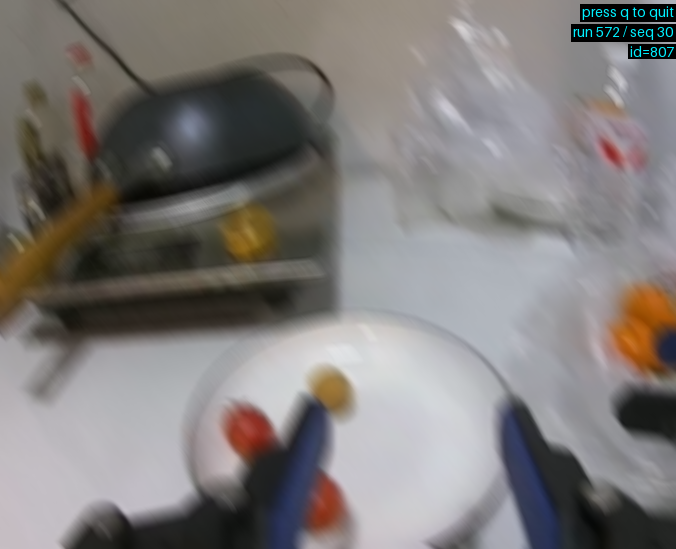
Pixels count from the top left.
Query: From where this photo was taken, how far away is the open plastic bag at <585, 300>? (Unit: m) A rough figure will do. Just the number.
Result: 0.23
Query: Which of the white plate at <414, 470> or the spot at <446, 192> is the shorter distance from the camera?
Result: white plate at <414, 470>
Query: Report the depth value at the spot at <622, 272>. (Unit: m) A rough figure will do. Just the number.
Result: 0.31
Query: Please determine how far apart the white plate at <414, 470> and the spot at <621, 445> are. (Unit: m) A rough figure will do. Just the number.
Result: 0.12
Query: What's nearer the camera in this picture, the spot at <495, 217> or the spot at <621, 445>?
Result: spot at <621, 445>
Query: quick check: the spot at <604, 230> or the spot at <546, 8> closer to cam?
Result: spot at <604, 230>
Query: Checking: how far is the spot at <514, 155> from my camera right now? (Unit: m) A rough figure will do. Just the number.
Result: 0.37
